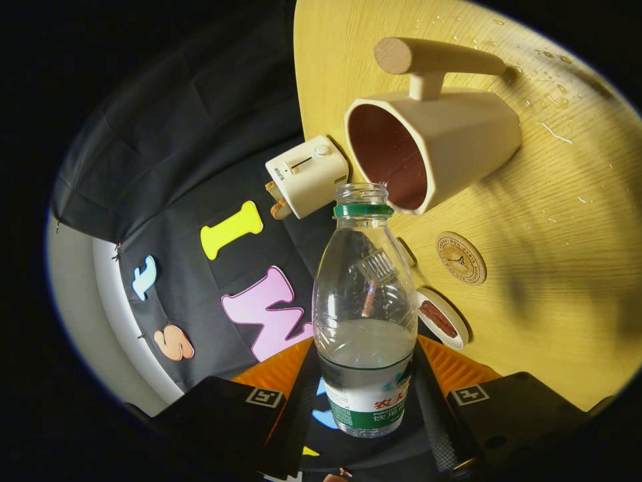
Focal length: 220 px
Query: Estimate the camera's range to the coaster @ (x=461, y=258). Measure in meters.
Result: About 0.285 m.
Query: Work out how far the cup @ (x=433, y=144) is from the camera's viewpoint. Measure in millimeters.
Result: It's 86 mm away.
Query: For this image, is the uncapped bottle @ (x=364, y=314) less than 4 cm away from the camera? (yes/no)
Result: No.
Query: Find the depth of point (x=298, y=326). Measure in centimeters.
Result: Roughly 66.3 cm from the viewpoint.
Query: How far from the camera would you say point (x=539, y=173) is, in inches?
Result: Roughly 4.2 in.
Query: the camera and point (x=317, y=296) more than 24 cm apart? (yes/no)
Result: No.
